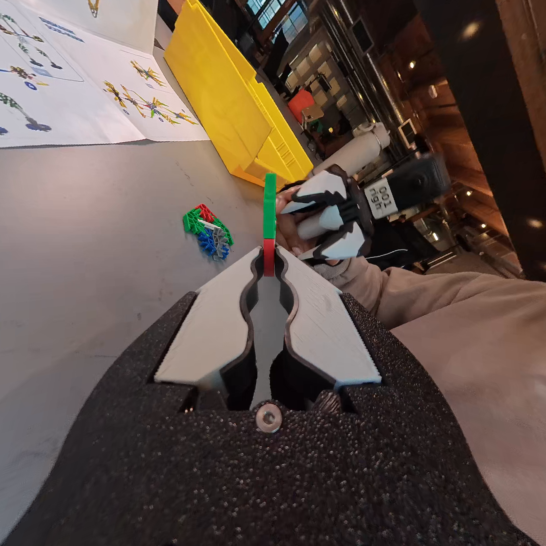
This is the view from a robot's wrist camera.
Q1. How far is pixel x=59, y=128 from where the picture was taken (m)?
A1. Roughly 0.181m.

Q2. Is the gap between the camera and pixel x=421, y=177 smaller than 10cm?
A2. Nope.

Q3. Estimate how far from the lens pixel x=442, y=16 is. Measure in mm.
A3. Roughly 2630mm.

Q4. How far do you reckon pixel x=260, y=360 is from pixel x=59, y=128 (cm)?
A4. roughly 25.9cm

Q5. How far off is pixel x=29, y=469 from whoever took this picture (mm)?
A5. I'd say 92mm.

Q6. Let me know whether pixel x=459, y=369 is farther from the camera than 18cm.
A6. Yep.

